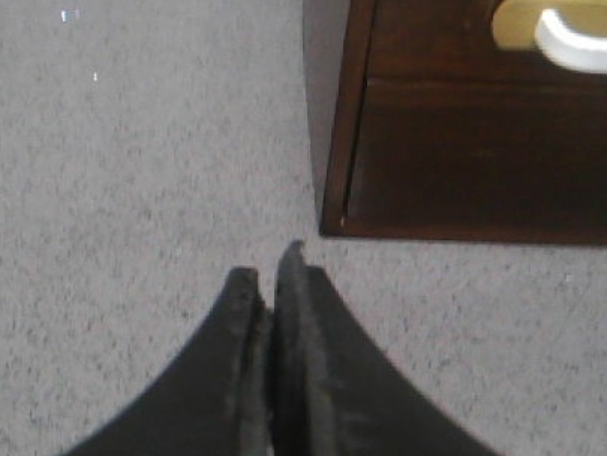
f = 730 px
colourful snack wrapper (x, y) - colourful snack wrapper not visible
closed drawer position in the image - [580, 14]
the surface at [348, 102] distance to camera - 37.1 centimetres
